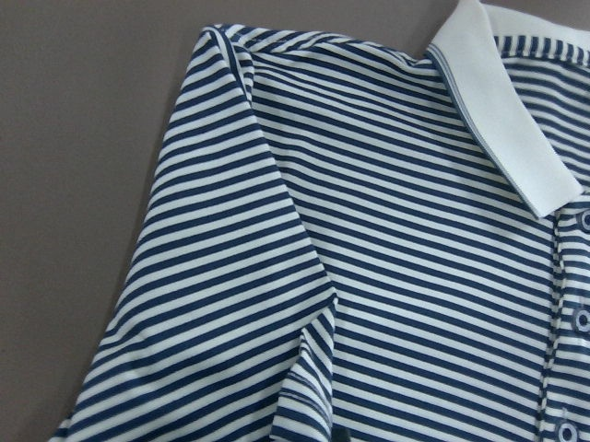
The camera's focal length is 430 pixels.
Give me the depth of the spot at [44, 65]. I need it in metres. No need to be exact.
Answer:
Its depth is about 0.20 m.
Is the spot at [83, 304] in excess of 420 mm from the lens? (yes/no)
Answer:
No
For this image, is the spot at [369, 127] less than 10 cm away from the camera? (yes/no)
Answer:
No
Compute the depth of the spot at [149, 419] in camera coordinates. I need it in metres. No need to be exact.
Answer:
It's about 0.16 m away.
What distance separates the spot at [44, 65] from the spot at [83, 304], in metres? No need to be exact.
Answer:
I'd say 0.12 m.
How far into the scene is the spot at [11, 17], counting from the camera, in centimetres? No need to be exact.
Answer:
Close to 21 cm.
